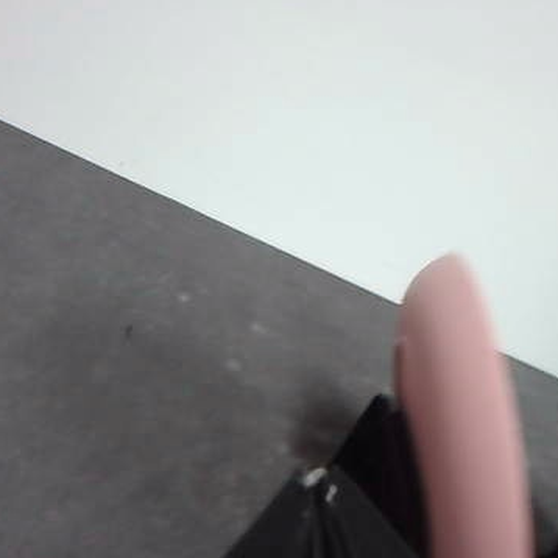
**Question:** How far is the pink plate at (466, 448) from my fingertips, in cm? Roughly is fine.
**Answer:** Approx. 16 cm.

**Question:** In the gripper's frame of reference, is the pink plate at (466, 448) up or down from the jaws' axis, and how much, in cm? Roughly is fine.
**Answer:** Down 7 cm.

